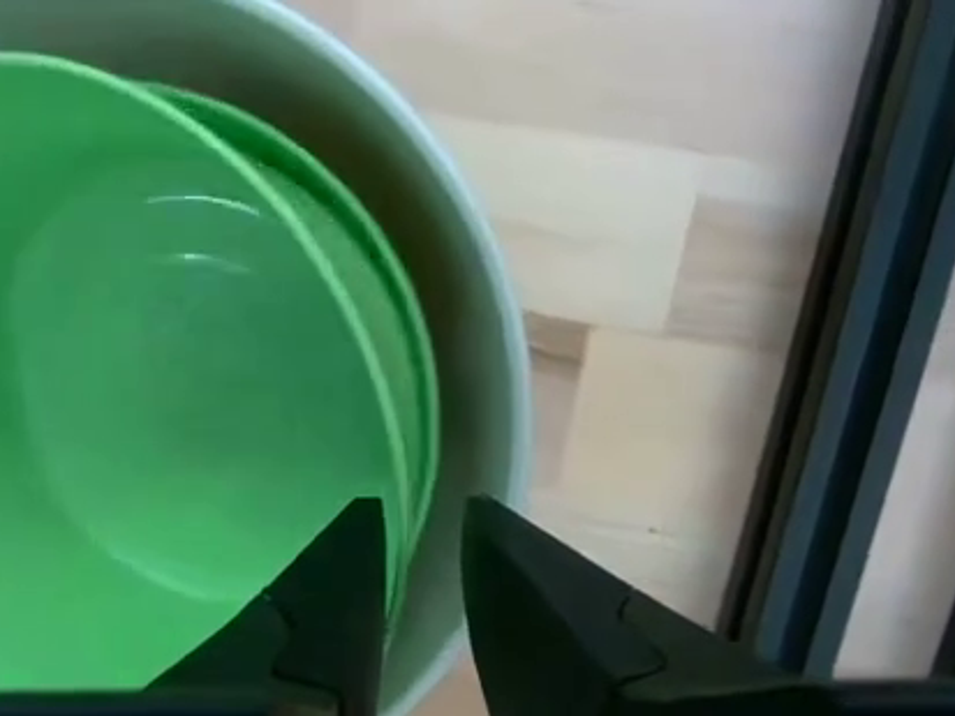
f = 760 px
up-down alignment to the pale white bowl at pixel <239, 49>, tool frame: 7 cm up.
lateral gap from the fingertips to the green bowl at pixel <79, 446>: 8 cm to the left.
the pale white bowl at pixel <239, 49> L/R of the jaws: Left.
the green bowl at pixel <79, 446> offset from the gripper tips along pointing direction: 6 cm.
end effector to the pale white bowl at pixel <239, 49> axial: 4 cm.
